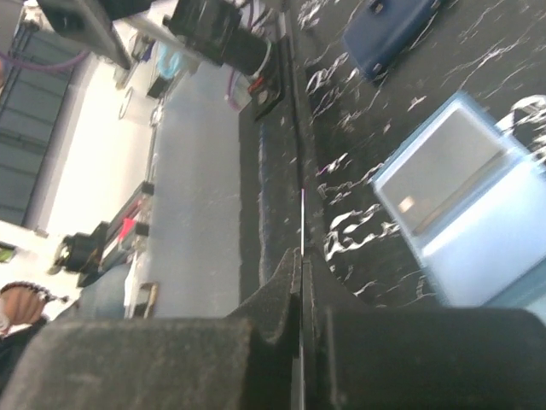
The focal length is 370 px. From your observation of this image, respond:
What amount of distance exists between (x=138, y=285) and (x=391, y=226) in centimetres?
64.6

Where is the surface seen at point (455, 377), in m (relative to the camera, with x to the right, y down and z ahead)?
(0.015, 0.014, 0.028)

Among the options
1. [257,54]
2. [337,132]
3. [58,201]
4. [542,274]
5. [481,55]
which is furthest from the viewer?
[58,201]

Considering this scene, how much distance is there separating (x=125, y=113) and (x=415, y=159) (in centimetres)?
85.5

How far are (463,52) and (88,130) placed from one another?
2.611 m

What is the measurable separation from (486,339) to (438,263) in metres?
0.240

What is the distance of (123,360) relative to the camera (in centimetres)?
3.2

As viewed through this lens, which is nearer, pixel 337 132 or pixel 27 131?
pixel 337 132

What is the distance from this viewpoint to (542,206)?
199 millimetres

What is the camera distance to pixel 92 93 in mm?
2651

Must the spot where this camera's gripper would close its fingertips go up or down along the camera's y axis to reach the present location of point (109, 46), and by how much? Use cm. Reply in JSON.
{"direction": "up", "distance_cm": 10.1}

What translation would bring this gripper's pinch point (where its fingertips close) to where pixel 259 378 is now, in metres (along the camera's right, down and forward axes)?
(-0.008, 0.000, -0.108)

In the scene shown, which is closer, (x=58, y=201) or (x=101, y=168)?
(x=58, y=201)

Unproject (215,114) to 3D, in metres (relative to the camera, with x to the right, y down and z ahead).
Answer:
(-0.106, -0.169, 0.712)

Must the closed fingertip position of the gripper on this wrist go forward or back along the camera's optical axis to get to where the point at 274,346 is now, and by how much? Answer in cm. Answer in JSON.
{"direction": "back", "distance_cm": 10.6}

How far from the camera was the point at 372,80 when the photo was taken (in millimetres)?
367

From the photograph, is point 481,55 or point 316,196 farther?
point 316,196

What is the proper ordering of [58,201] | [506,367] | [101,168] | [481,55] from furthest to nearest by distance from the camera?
1. [101,168]
2. [58,201]
3. [481,55]
4. [506,367]

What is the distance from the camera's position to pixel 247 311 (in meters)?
0.082

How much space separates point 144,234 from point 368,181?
0.647 meters

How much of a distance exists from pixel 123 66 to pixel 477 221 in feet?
0.755

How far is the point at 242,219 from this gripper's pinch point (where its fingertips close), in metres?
0.368

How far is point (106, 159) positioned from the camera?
2.447m

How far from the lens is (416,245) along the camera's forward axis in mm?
267

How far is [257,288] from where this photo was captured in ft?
1.438

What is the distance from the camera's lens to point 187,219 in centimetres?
68.0

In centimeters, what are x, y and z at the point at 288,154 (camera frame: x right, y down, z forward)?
(2.1, -6.4, 46.8)
